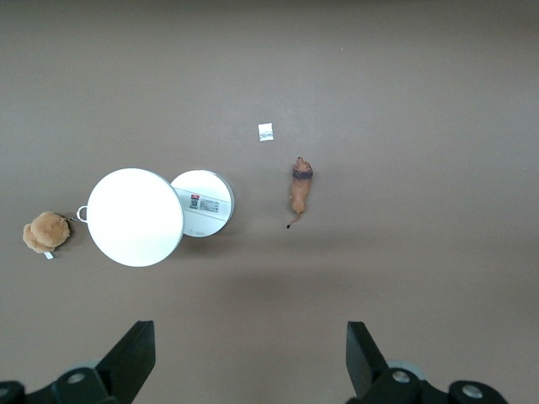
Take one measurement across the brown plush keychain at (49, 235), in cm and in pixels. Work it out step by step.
True size ≈ 6.1 cm
Edges: (37, 217), (57, 246)
Size in the image = √((57 - 37)² + (246 - 217)²) = 35 px
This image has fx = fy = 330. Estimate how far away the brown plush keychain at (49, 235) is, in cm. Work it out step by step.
Depth = focal length · true size / size in the image = 330 · 6.1 / 35 = 57.5 cm
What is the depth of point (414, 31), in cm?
55.5
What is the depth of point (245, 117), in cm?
58.0
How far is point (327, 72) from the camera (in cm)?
56.7
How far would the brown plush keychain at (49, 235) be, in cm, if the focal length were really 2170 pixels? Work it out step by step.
Depth = focal length · true size / size in the image = 2170 · 6.1 / 35 = 378.2 cm
